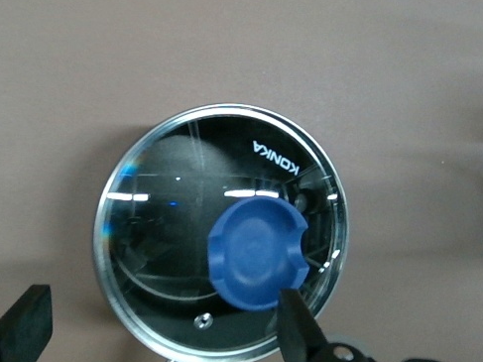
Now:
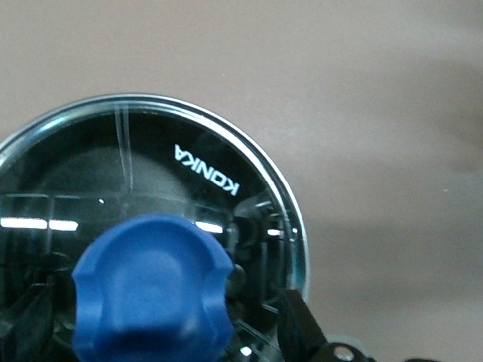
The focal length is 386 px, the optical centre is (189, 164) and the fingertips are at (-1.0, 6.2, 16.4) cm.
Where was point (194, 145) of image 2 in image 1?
[267, 140]
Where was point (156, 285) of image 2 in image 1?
[256, 240]
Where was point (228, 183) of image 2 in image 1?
[292, 166]
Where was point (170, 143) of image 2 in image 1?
[249, 139]
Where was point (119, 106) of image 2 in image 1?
[211, 114]
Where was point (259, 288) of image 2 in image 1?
[316, 238]
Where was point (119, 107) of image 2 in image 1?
[211, 114]
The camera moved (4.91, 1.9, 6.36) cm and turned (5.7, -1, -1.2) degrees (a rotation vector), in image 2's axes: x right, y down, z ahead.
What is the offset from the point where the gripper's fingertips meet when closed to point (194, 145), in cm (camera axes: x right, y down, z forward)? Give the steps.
In image 1: (267, 140)
Lens distortion: small
With the camera's turn undone = (267, 140) rotated by (-5.7, 1, 1.2) degrees = (274, 180)
Shift in x = 274 - 194 = 80 px
Pixels from centre = 274 - 189 = 85 px
Depth = (focal length × move right - pixels from centre × move ahead) / shift = (386 × 4.91 - 85 × 6.36) / 80 = (1895.26 - 540.6) / 80 = 1354.66 / 80 = 16.9 cm
Right of the camera = (x - centre x) × depth / focal length = (194 - 189) × 16.9 / 386 = 0.2 cm
Down from the camera = (y - centre y) × depth / focal length = (145 - 164) × 16.9 / 386 = -0.8 cm
Offset = (right, down, depth) - fingertips = (0.2, -0.8, 16.9) - (-1.0, 6.2, 16.4) = (1.2, -7.0, 0.5) cm
Would closing now pinch that exact spot? no
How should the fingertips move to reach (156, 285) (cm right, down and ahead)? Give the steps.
In image 1: (256, 240)
Lens distortion: small
With the camera's turn undone = (256, 240) rotated by (-5.7, 1, 1.2) degrees = (263, 283)
Shift in x = 263 - 156 = 107 px
Pixels from centre = 263 - 189 = 74 px
Depth = (focal length × move right - pixels from centre × move ahead) / shift = (386 × 4.91 - 74 × 6.36) / 107 = (1895.26 - 470.64) / 107 = 1424.62 / 107 = 13.3 cm
Right of the camera = (x - centre x) × depth / focal length = (156 - 189) × 13.3 / 386 = -1.1 cm
Down from the camera = (y - centre y) × depth / focal length = (285 - 164) × 13.3 / 386 = 4.2 cm
Offset = (right, down, depth) - fingertips = (-1.1, 4.2, 13.3) - (-1.0, 6.2, 16.4) = (-0.1, -2.0, -3.1) cm
Would closing now pinch that exact spot? no
